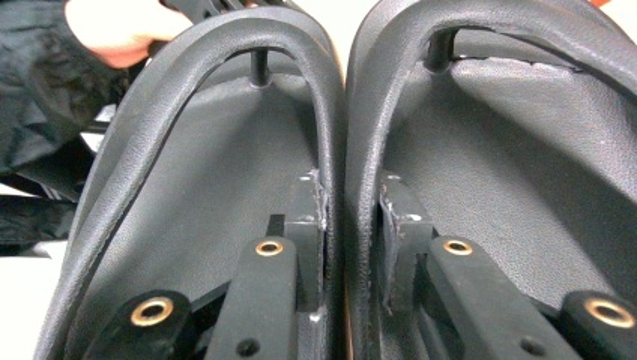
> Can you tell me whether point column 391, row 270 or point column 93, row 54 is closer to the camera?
Point column 391, row 270.
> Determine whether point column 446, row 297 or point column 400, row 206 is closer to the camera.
Point column 446, row 297.
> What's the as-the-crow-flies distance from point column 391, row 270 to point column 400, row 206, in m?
Approximately 0.016 meters.
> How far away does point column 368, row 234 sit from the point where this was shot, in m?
Approximately 0.089 meters.
